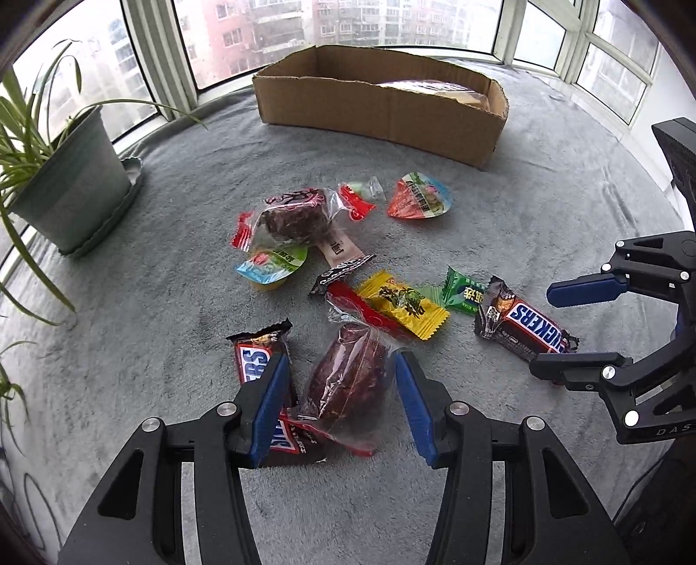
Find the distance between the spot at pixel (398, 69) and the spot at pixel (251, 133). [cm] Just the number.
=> 22
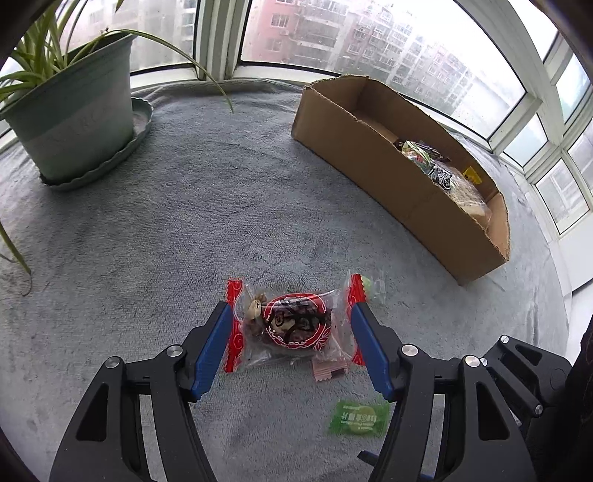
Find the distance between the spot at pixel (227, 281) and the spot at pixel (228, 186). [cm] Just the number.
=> 8
